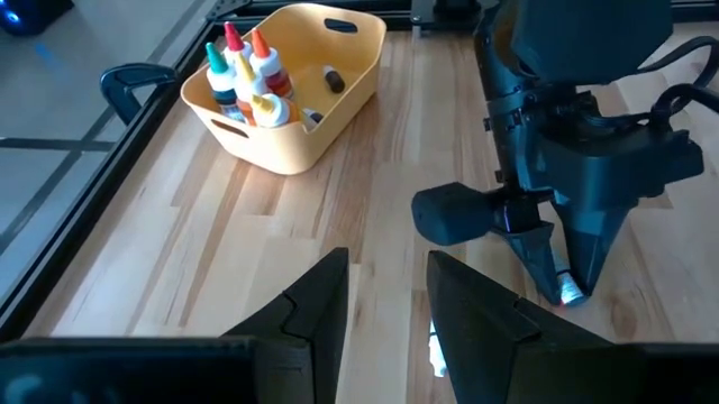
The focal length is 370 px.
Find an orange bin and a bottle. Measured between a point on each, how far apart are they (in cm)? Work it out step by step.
Orange bin: at (285, 149), depth ≈ 34.0 cm
Bottle: at (265, 62), depth ≈ 33.5 cm
Difference in the image plane ≈ 8.2 cm
Depth difference = 34.0 − 33.5 = 0.5 cm
Straight-line distance = √(difference in the image plane² + depth difference²) = √(8.2² + 0.5²) = 8.2 cm
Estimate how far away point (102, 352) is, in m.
0.03
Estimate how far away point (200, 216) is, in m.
0.36
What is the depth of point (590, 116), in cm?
21.4
